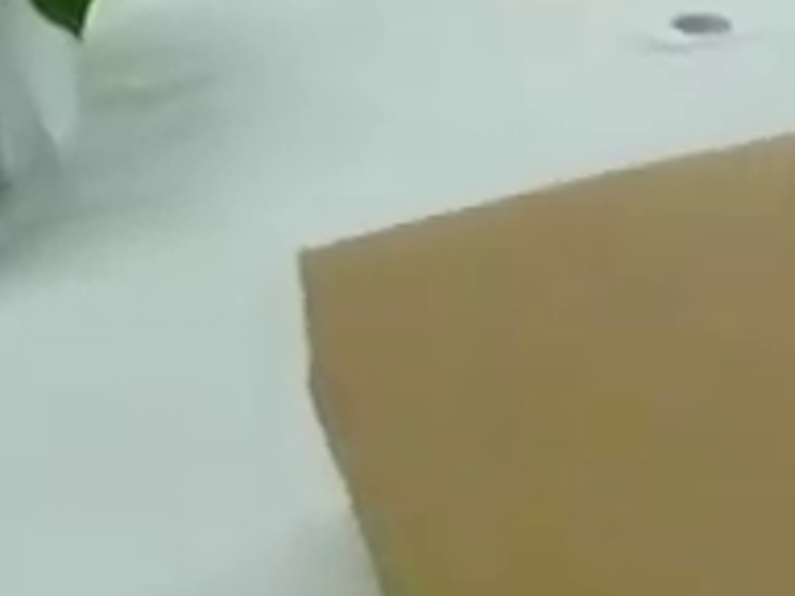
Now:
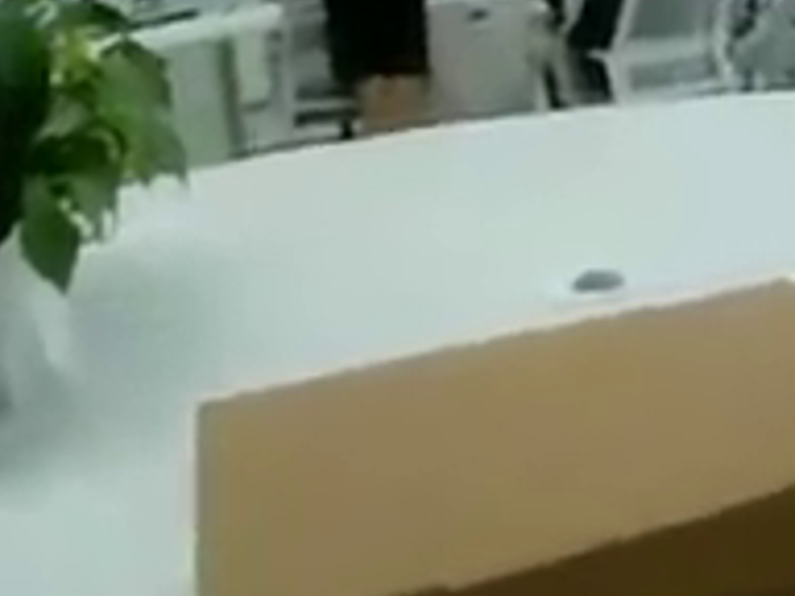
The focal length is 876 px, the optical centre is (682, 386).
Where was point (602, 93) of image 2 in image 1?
out of view
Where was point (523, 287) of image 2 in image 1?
[615, 31]
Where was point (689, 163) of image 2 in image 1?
out of view
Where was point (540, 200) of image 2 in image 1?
out of view
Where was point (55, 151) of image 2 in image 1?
out of view
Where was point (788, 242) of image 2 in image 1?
out of view
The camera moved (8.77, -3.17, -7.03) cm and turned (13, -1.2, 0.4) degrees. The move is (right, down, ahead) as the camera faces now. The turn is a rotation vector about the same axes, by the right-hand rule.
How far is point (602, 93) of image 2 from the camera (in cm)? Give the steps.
Match in image 1: out of view, so can't triangulate
Depth ≈ 282.8 cm
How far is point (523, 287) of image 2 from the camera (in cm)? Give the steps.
Match in image 1: (615, 31)
Lens distortion: too large to triangulate
Depth ≈ 65.7 cm
